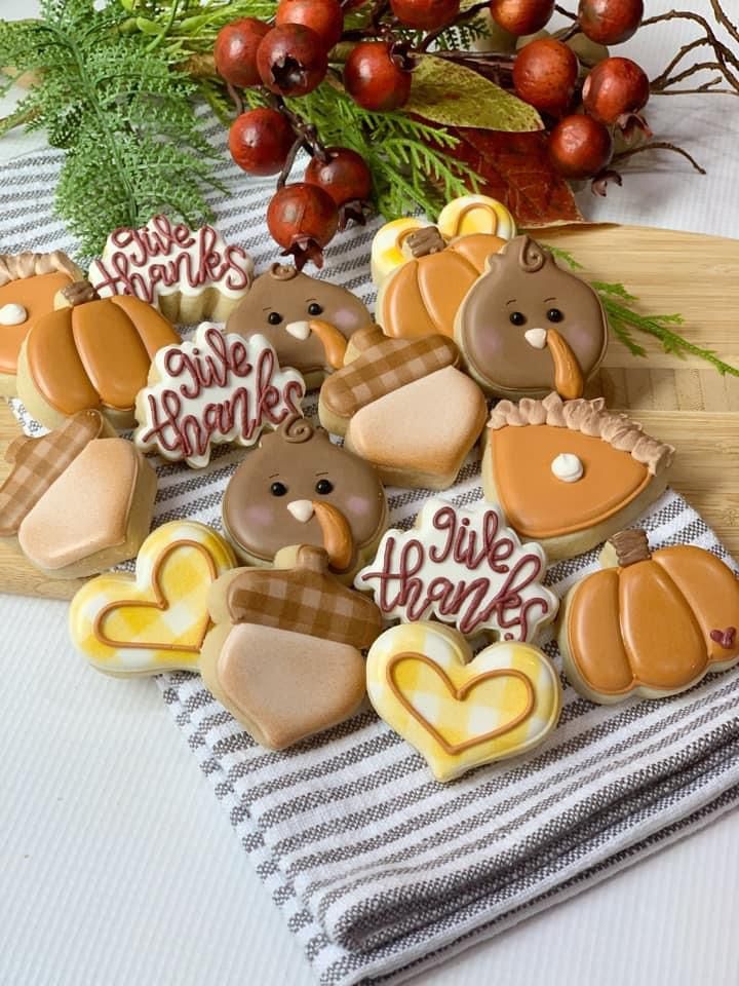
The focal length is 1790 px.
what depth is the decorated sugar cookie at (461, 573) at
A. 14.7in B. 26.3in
B. 26.3in

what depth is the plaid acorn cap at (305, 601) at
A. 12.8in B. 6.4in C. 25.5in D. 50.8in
C. 25.5in

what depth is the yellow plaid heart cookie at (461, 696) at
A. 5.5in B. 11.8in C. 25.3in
C. 25.3in

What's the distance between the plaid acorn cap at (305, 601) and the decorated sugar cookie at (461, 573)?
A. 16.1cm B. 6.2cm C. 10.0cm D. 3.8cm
B. 6.2cm

